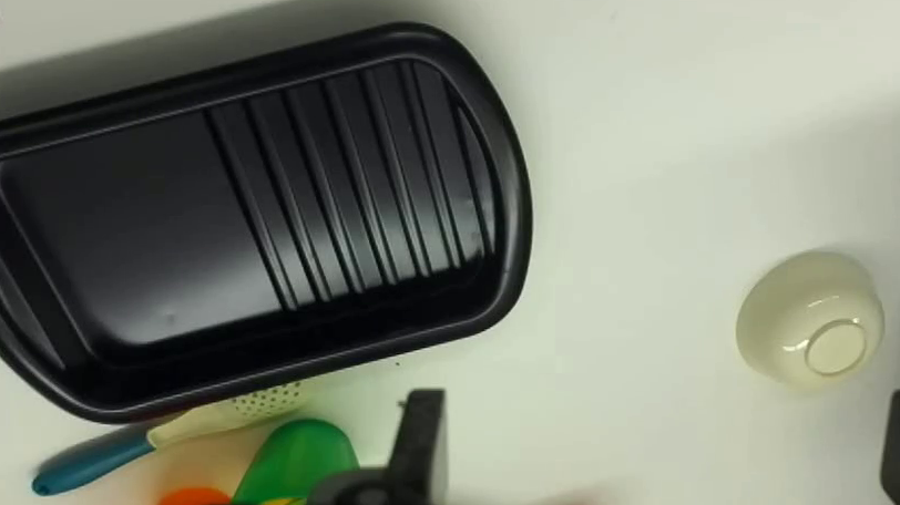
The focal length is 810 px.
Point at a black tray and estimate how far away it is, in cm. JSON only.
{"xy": [236, 222], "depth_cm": 39.0}
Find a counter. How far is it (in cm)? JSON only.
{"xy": [657, 79], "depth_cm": 38.9}
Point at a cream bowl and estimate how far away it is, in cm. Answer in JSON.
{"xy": [810, 319], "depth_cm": 43.0}
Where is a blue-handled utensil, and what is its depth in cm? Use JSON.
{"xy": [175, 425], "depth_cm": 43.1}
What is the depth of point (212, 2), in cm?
34.6
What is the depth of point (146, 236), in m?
0.387
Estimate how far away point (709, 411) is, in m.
0.491
